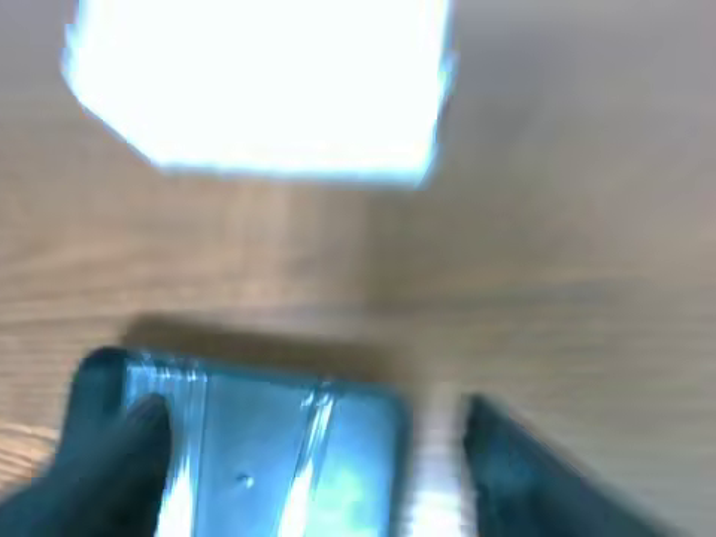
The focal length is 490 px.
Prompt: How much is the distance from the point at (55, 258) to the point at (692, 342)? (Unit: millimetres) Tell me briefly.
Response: About 364 millimetres apart.

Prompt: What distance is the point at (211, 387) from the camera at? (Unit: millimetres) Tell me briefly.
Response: Estimated at 269 millimetres.

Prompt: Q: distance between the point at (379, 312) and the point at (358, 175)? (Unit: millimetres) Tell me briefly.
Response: It's about 81 millimetres.

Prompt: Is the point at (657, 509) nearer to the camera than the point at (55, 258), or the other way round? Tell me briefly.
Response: Pretty sure it's the point at (657, 509).

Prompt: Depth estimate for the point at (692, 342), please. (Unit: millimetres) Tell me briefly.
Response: Somewhere near 256 millimetres.

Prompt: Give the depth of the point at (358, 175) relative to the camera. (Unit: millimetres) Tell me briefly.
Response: 287 millimetres.

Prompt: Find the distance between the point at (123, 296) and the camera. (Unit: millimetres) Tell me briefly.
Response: Maybe 286 millimetres.

